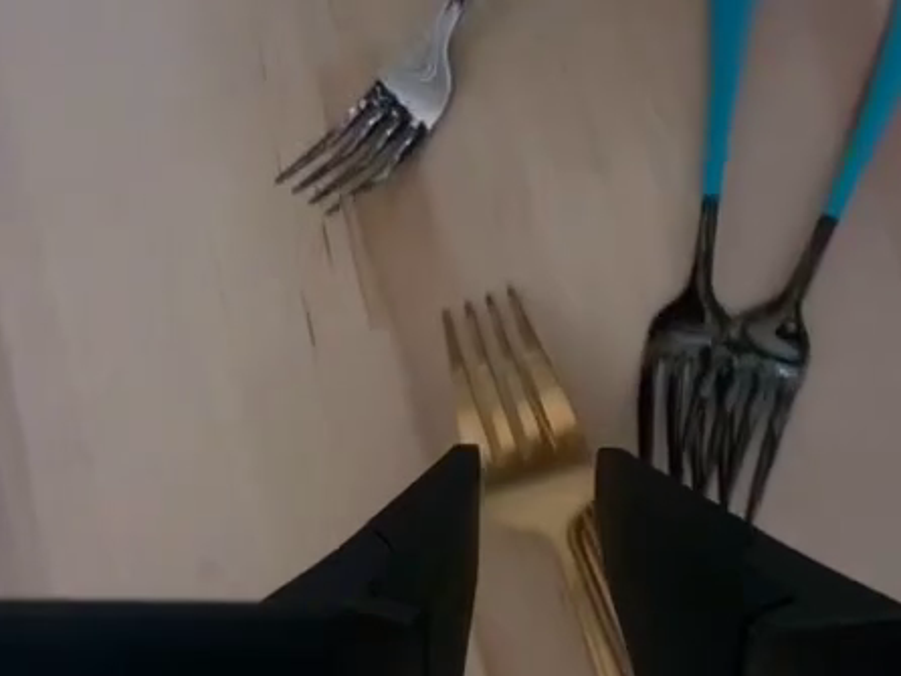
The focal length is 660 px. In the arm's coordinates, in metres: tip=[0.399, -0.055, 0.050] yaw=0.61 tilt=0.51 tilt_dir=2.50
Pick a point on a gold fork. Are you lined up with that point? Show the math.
Gold fork: pixel (516, 384)
Going straight down, the gripper lands at: (563, 476)
Gap right in the picture ~ -0.010 m
Gap up in the picture ~ 0.022 m
Picture right, in the arm's axes = (cos(yaw), sin(yaw)) = (cos(0.61), sin(0.61)) = (0.820, 0.573)
Picture up, in the arm's axes = (-sin(yaw), cos(yaw)) = (-0.573, 0.820)
Move = gap right * picture right + gap up * picture up = -0.010 * (0.820, 0.573) + 0.022 * (-0.573, 0.820) = (-0.021, 0.012) m
New position = tip + move = (0.399, -0.055) + (-0.021, 0.012) = (0.378, -0.043) m
Length of the move = sqrt((-0.021)**2 + 0.012**2) = 0.024 m
Lined up (within 0.02 m)? 0.024 >= 0.02, so no
